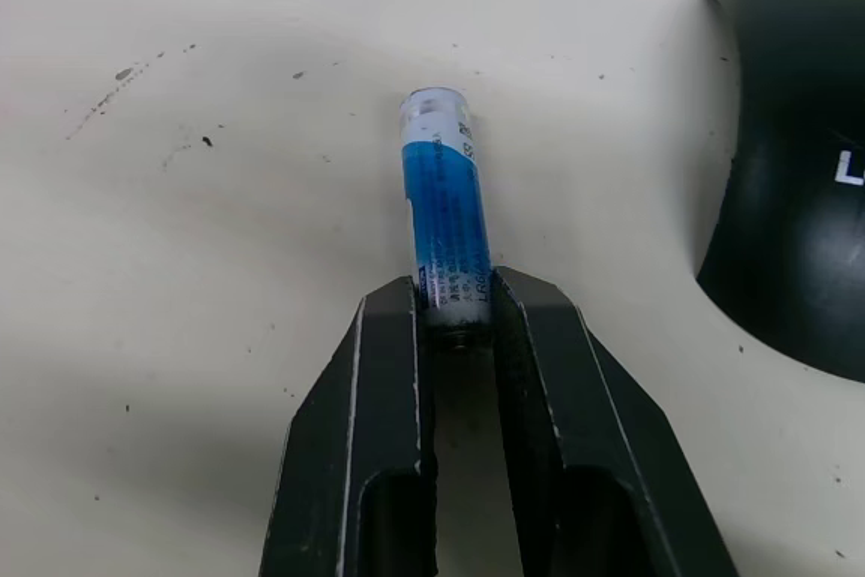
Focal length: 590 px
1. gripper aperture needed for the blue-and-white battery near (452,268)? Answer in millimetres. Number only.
13
